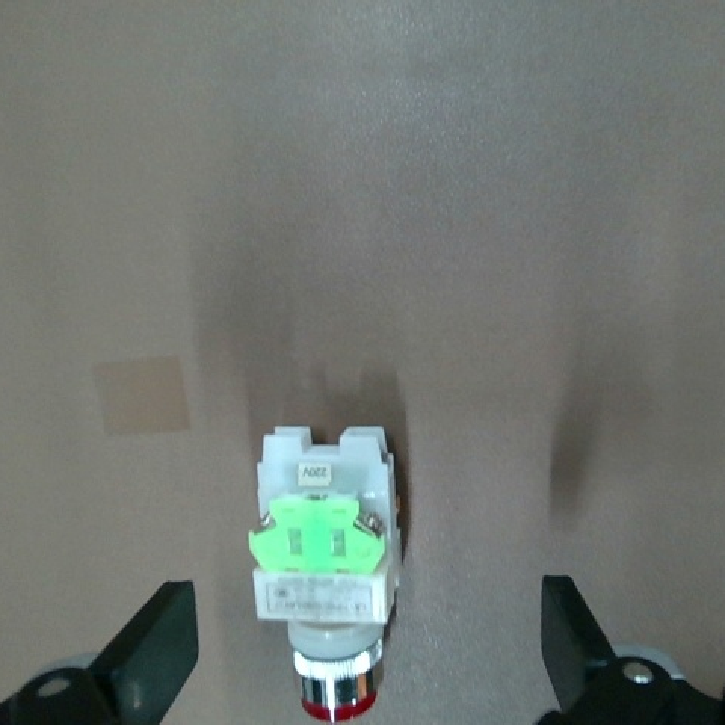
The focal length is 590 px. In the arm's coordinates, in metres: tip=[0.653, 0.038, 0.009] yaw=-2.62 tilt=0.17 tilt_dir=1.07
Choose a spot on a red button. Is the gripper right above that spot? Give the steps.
Red button: at (319, 583)
Going straight down, the gripper lands at: (372, 590)
Gap right in the image ≈ -0.012 m
Gap up in the image ≈ 0.008 m
Image right, in the arm's axes = (cos(yaw), sin(yaw)) = (cos(-2.62), sin(-2.62)) = (-0.867, -0.498)
Image up, in the arm's axes = (-sin(yaw), cos(yaw)) = (0.498, -0.867)
Move = gap right * image right + gap up * image up = -0.012 * (-0.867, -0.498) + 0.008 * (0.498, -0.867) = (0.014, -0.001) m
Goal = tip + move = (0.653, 0.038) + (0.014, -0.001) = (0.667, 0.037) m
Distance to move = sqrt(0.014^2 + (-0.001)^2) = 0.014 m
Lined up (within 0.02 m)? 0.014 < 0.02, so yes
